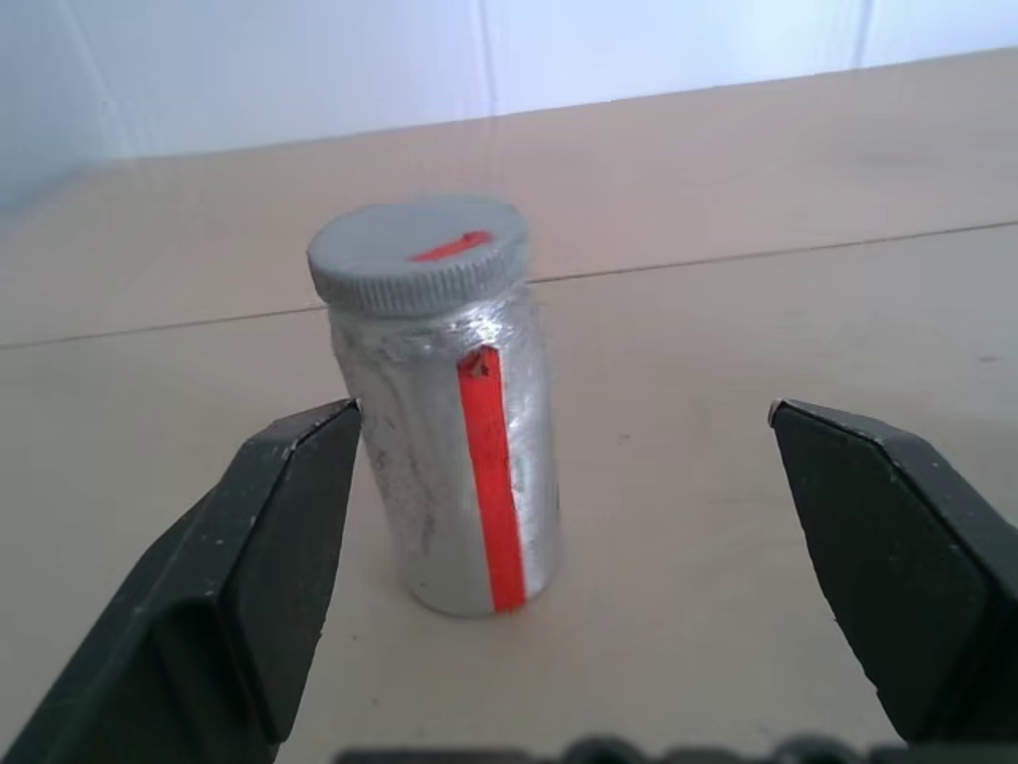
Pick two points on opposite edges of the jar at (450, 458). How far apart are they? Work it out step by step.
Real size ≈ 11.3 cm
Edge pixels: (410, 200), (475, 615)
Apparent size = √((475 − 410)² + (615 − 200)²) = 420 px
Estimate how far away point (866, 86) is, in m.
0.63
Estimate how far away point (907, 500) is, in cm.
7.0
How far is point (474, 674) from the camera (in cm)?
16.0
